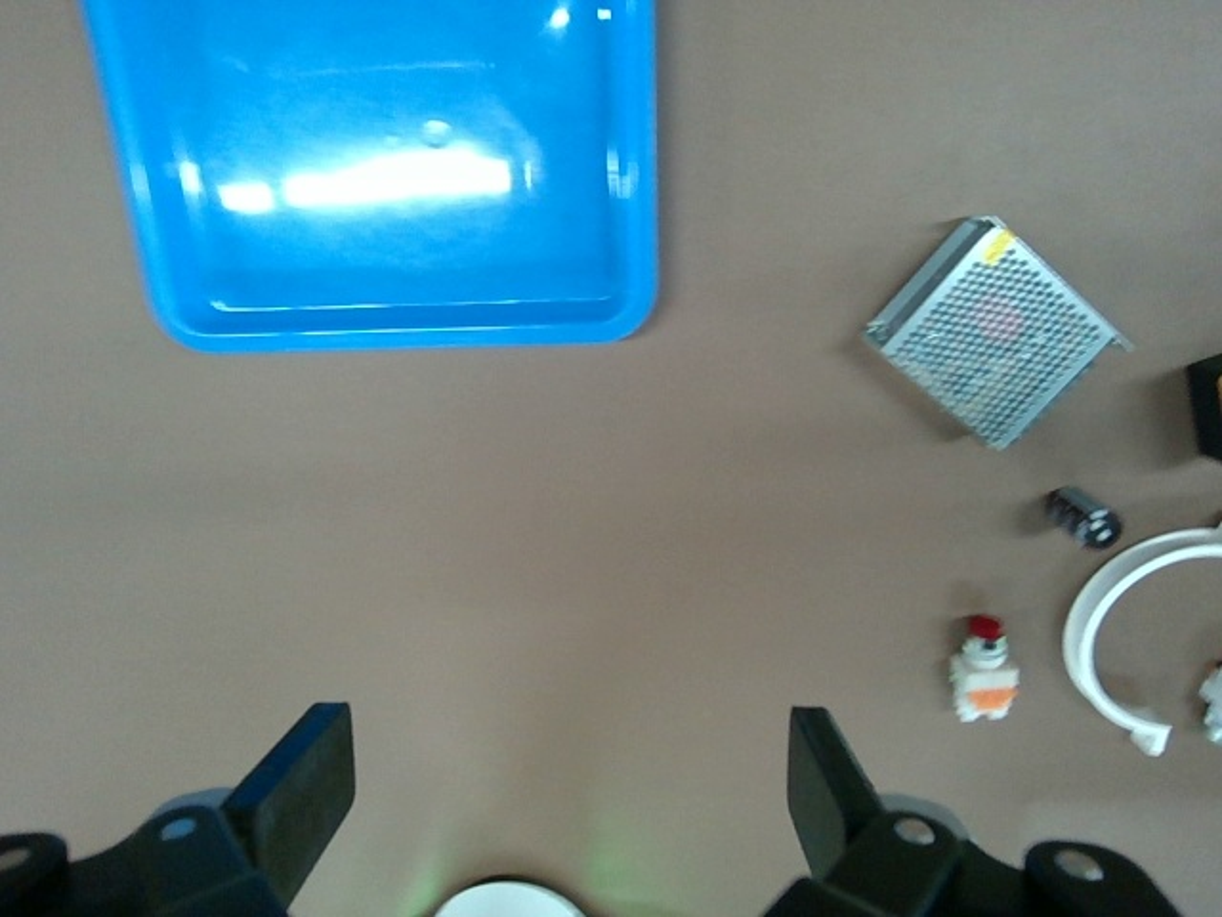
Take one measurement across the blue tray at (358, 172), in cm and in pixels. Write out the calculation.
Physical size ~ 33.5 cm
Edges: (123, 175), (653, 175)
Size in pixels = 653 - 123 = 530 px
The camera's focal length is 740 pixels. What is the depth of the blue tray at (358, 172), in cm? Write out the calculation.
Distance from the camera = focal length * physical size / size in pixels = 740 * 33.5 / 530 = 46.8 cm
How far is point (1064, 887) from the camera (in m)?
0.09
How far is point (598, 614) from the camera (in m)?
0.58
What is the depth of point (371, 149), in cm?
47.4
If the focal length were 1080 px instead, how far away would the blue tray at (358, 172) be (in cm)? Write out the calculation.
Distance from the camera = focal length * physical size / size in pixels = 1080 * 33.5 / 530 = 68.3 cm
